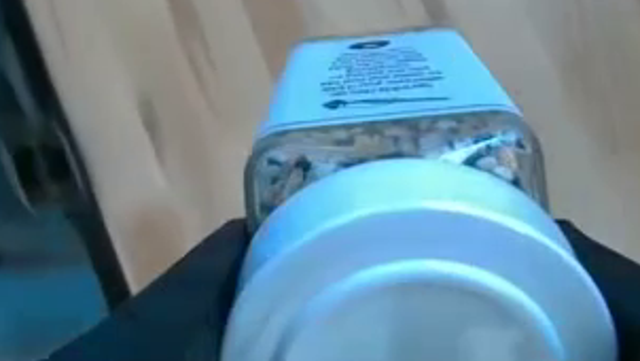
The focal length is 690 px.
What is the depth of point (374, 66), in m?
0.126
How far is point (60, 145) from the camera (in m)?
0.411
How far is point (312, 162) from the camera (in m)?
0.095
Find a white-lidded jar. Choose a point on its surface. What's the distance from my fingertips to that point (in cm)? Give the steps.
Where the fingertips would meet: at (399, 249), depth ≈ 10.9 cm
White-lidded jar: at (420, 345), depth ≈ 7.3 cm
Forward = object depth - fingertip depth = 7.3 - 10.9 = -3.6 cm
Right of the fingertips ≈ -0.1 cm
Down from the fingertips ≈ 0.4 cm
Distance = sqrt(forward^2 + right^2 + down^2) = sqrt((-3.6)^2 + (-0.1)^2 + 0.4^2) = 3.6 cm
